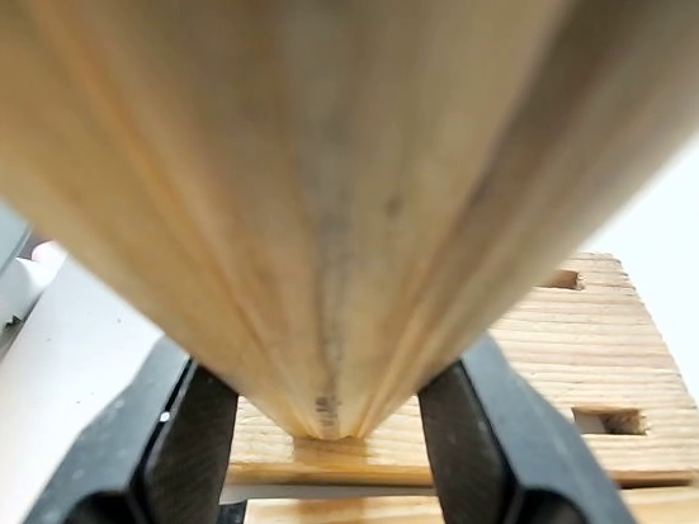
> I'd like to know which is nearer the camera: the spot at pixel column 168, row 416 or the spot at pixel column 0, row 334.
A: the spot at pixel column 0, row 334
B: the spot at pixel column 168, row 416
B
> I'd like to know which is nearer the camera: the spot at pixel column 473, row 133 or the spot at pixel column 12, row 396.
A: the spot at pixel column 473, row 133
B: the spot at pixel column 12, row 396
A
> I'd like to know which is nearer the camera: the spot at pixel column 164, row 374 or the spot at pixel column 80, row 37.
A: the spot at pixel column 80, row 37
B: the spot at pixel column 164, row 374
A
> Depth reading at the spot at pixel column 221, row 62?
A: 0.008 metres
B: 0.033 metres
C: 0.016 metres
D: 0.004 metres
B
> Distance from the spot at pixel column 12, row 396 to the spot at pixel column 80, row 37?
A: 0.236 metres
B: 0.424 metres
A
